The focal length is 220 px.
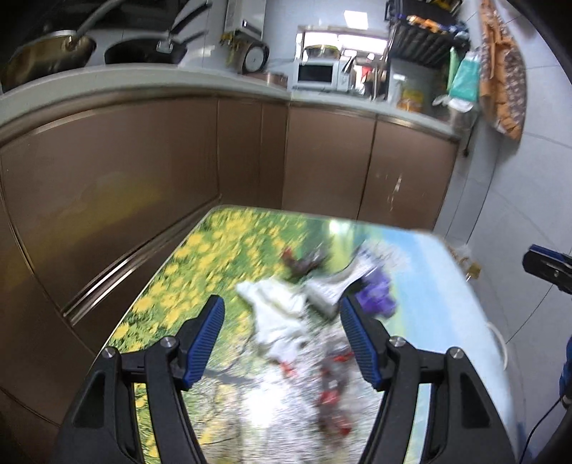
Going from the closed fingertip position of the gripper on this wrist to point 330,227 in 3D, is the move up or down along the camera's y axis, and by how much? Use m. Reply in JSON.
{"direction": "up", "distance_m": 0.063}

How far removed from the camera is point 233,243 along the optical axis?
40.6 cm

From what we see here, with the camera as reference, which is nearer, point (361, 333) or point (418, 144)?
point (361, 333)

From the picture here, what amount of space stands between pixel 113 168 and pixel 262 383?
41.9cm

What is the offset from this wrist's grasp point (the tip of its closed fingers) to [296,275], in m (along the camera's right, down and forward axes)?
(0.021, 0.021, 0.211)

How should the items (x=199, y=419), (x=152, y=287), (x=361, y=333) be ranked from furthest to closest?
(x=152, y=287) → (x=199, y=419) → (x=361, y=333)

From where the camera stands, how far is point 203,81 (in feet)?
1.372

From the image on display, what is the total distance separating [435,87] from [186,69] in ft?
5.217

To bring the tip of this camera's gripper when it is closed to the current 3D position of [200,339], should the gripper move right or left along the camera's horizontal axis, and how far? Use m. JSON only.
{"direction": "left", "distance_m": 0.033}

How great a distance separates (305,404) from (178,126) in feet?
1.842

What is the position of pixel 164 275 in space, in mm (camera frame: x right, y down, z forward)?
(-193, 58, 319)

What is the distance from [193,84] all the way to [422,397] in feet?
2.321

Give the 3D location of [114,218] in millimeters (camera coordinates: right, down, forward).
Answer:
(-328, -43, 335)

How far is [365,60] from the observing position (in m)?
1.093

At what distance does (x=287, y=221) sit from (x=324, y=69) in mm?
1419

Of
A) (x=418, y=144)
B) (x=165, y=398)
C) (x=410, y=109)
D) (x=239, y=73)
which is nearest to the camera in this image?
(x=165, y=398)

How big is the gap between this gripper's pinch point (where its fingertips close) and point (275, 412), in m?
0.141

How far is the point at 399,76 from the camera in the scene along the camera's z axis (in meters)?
1.054

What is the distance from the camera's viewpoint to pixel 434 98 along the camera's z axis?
1.017 m

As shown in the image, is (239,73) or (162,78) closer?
(162,78)

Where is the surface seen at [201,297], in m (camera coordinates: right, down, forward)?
(-0.115, 0.081, 0.291)

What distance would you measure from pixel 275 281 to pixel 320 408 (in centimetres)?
18.0

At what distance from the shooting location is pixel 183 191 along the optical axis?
1.689 feet

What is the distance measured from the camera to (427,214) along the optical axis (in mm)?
1003

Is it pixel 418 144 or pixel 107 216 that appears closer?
pixel 107 216

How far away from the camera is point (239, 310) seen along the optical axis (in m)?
0.279

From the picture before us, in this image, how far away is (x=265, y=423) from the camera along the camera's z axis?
157 mm
